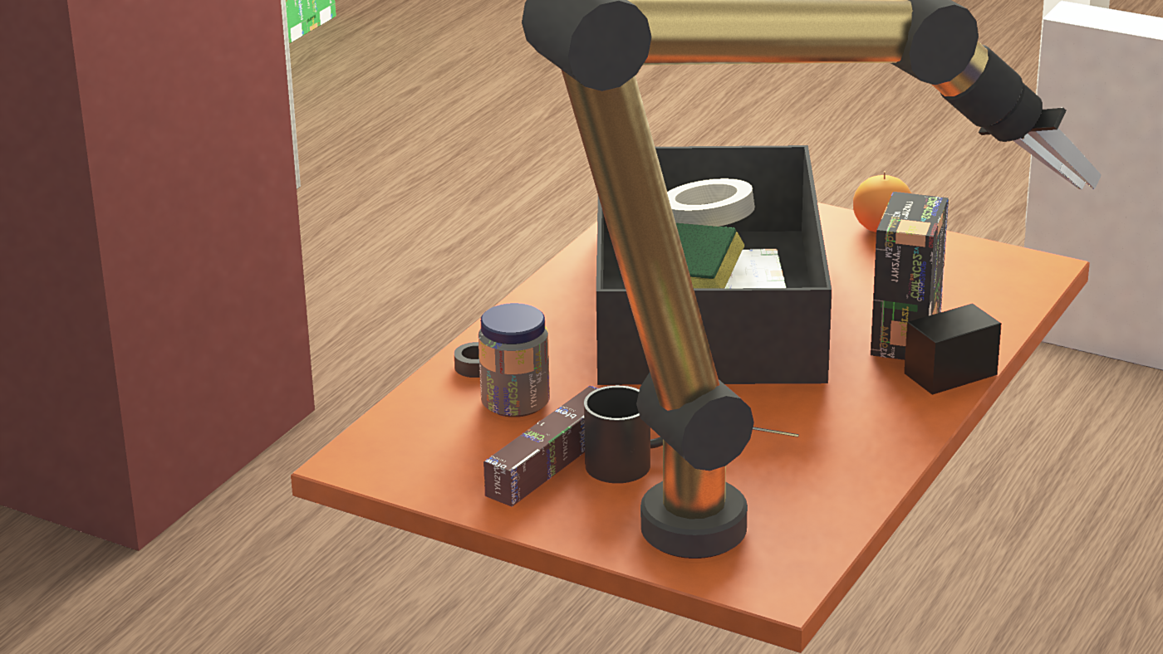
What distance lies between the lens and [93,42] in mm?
3544

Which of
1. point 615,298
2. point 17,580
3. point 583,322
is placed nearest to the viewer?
point 615,298

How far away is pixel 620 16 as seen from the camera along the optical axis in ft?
6.647

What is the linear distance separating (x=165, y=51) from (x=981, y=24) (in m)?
2.822

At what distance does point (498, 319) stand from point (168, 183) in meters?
1.372

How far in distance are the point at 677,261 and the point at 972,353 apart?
0.556 metres

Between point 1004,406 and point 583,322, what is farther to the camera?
point 1004,406

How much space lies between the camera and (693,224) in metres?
2.768

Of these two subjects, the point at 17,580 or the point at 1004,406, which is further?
the point at 1004,406

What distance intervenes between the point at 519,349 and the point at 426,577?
1399 mm

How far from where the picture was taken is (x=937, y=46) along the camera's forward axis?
2.285 metres

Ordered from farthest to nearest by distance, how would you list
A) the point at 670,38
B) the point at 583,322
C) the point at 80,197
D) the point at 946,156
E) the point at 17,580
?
the point at 946,156 > the point at 17,580 > the point at 80,197 > the point at 583,322 > the point at 670,38

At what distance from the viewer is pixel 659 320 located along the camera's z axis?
221.9cm

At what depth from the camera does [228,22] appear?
3.833 m

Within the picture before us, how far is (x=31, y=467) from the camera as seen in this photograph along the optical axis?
399.1 centimetres

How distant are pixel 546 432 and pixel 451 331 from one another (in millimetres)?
2137

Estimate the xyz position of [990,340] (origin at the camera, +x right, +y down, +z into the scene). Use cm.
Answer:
(45.7, 1.5, 262.5)

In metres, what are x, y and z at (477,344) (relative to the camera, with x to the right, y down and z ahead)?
(-0.120, 0.020, 2.698)

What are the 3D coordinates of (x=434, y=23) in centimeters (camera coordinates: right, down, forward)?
(-37.6, -77.8, 602.0)

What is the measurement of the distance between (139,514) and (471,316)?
956 millimetres

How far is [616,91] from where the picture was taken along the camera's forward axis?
6.806 ft

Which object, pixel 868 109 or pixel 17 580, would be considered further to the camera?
pixel 868 109

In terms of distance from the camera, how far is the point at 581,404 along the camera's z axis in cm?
252.7
